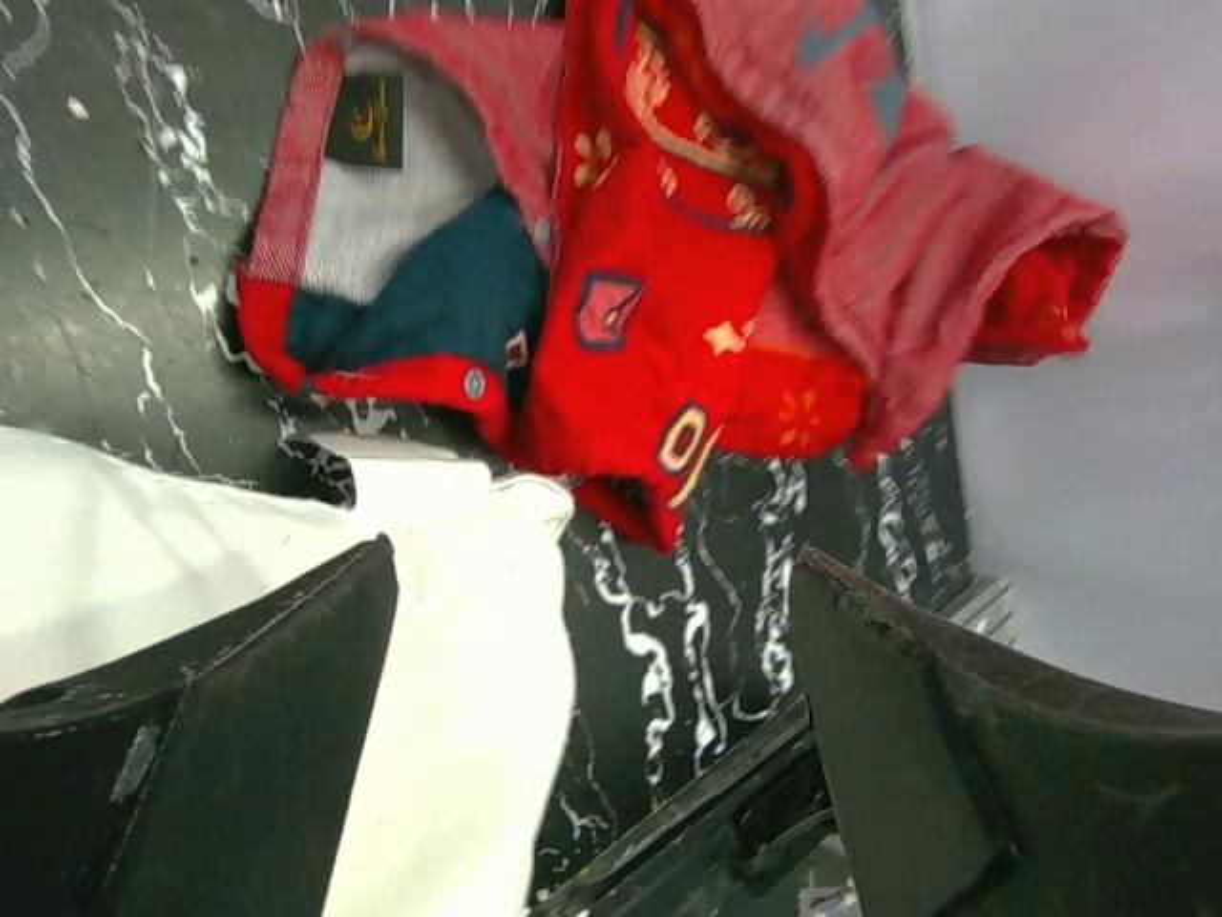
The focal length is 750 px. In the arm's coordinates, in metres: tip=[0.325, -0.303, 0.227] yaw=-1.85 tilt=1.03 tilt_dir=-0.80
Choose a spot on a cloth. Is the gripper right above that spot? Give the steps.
Cloth: at (902, 230)
Spot straight below the gripper: (372, 514)
Gap right in the picture ≈ 0.363 m
Gap up in the picture ≈ 0.158 m
Picture right, in the arm's axes = (cos(yaw), sin(yaw)) = (cos(-1.85), sin(-1.85)) = (-0.276, -0.961)
Picture up, in the arm's axes = (-sin(yaw), cos(yaw)) = (0.961, -0.276)
Move = gap right × picture right + gap up × picture up = 0.363 × (-0.276, -0.961) + 0.158 × (0.961, -0.276) = (0.052, -0.392) m
Target = tip + move = (0.325, -0.303) + (0.052, -0.392) = (0.377, -0.695) m
Length of the move = √(0.052² + (-0.392)²) = 0.395 m
Lined up (within 0.02 m)? 0.395 ≥ 0.02, so no
